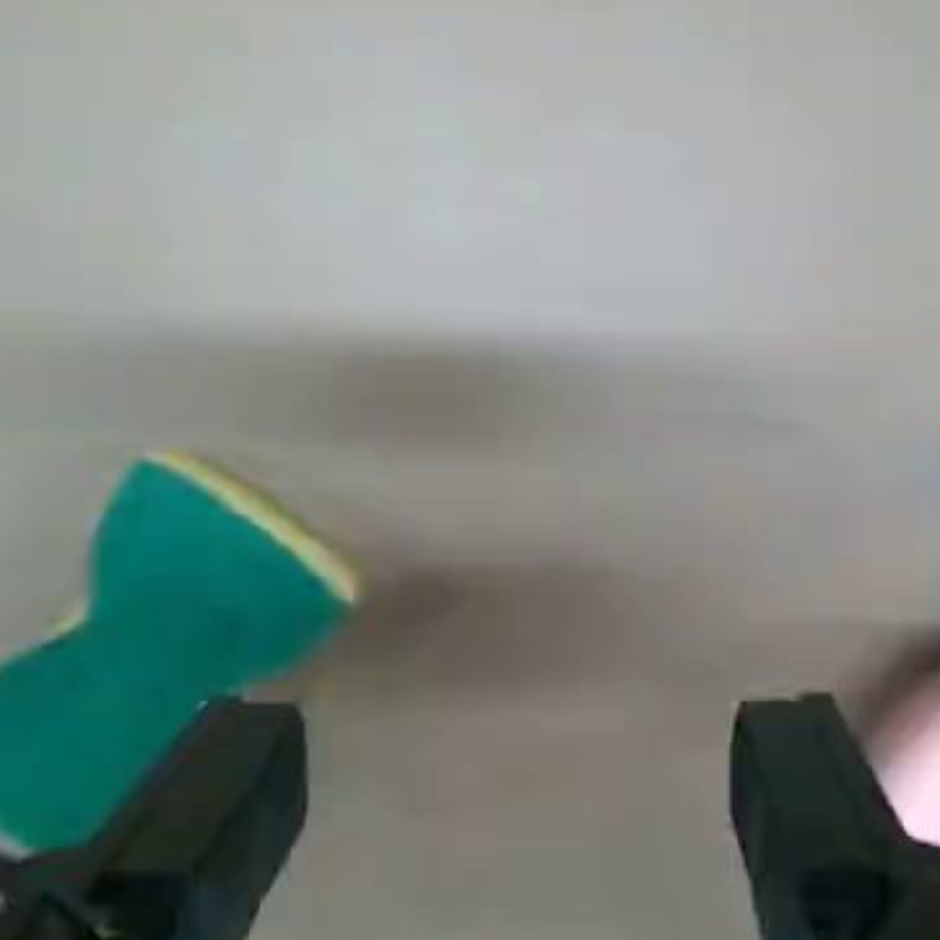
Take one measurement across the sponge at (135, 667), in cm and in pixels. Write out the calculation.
Physical span ~ 11.7 cm
Endpoints: (1, 832), (272, 500)
Span in the image = sqrt((272 - 1)**2 + (832 - 500)**2) = 429 px
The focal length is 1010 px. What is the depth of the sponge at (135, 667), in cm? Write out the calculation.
Depth = focal length * physical span / span in the image = 1010 * 11.7 / 429 = 27.5 cm
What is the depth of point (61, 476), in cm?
28.3
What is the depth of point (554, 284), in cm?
29.4
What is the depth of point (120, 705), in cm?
28.0
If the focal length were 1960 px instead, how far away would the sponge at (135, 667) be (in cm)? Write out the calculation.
Depth = focal length * physical span / span in the image = 1960 * 11.7 / 429 = 53.5 cm
